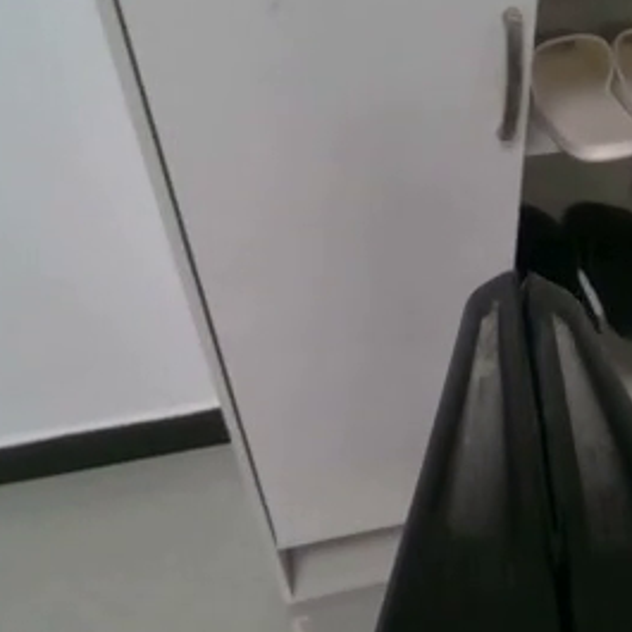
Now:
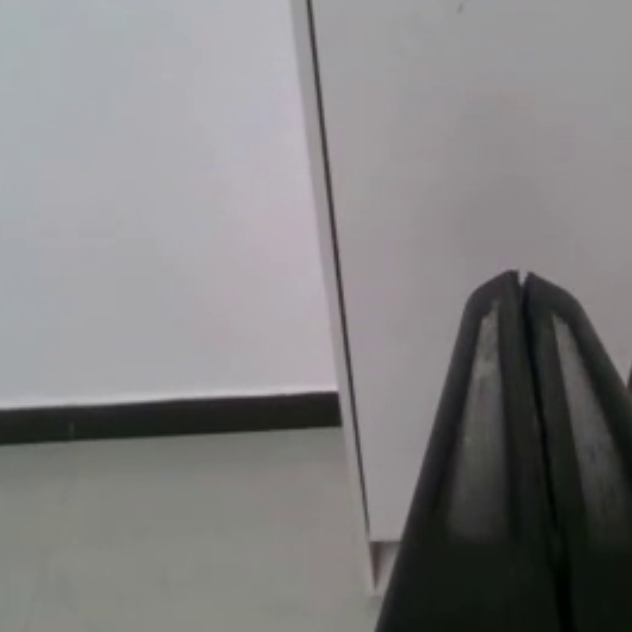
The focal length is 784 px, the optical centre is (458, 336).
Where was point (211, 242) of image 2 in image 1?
[78, 267]
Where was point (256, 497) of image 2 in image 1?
[162, 522]
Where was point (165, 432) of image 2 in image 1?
[59, 470]
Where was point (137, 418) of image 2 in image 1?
[26, 459]
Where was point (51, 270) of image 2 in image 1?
out of view
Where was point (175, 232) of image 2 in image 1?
[38, 262]
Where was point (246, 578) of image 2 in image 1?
[161, 605]
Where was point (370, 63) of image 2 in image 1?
[192, 68]
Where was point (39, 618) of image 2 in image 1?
out of view
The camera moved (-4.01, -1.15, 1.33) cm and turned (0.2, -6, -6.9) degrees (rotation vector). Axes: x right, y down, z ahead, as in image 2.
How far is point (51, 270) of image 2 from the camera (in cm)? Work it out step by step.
Match in image 1: out of view, so can't triangulate
Depth ≈ 99.5 cm
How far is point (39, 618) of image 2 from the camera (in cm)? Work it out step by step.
Match in image 1: out of view, so can't triangulate
Depth ≈ 104.3 cm
